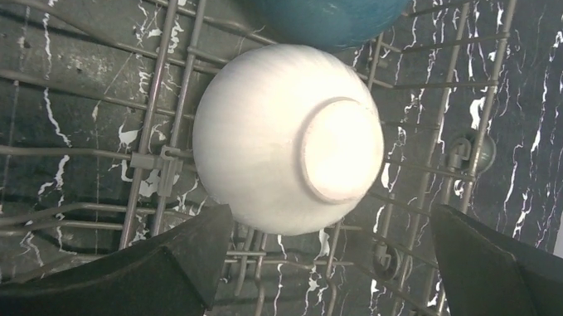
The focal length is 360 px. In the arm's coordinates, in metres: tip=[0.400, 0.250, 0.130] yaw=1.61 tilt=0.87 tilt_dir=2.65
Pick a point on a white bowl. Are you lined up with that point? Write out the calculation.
White bowl: pixel (289, 138)
Where the gripper would land, going straight down: (293, 194)
Gap right in the image ≈ -0.003 m
Gap up in the image ≈ 0.028 m
Image right, in the arm's axes = (cos(yaw), sin(yaw)) = (cos(1.61), sin(1.61)) = (-0.039, 0.999)
Image up, in the arm's axes = (-sin(yaw), cos(yaw)) = (-0.999, -0.039)
Move = gap right * image right + gap up * image up = -0.003 * (-0.039, 0.999) + 0.028 * (-0.999, -0.039) = (-0.028, -0.004) m
Target = tip + move = (0.400, 0.250) + (-0.028, -0.004) = (0.372, 0.246) m
Distance to move = sqrt((-0.028)^2 + (-0.004)^2) = 0.028 m
Lined up (within 0.02 m)? 0.028 >= 0.02, so no
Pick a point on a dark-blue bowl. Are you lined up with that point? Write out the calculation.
Dark-blue bowl: pixel (328, 10)
Where the gripper would land, going straight down: (293, 194)
Gap right in the image ≈ 0.030 m
Gap up in the image ≈ 0.095 m
Image right, in the arm's axes = (cos(yaw), sin(yaw)) = (cos(1.61), sin(1.61)) = (-0.039, 0.999)
Image up, in the arm's axes = (-sin(yaw), cos(yaw)) = (-0.999, -0.039)
Move = gap right * image right + gap up * image up = 0.030 * (-0.039, 0.999) + 0.095 * (-0.999, -0.039) = (-0.096, 0.026) m
Target = tip + move = (0.400, 0.250) + (-0.096, 0.026) = (0.304, 0.276) m
Distance to move = sqrt((-0.096)^2 + 0.026^2) = 0.099 m
Lined up (within 0.02 m)? 0.099 >= 0.02, so no
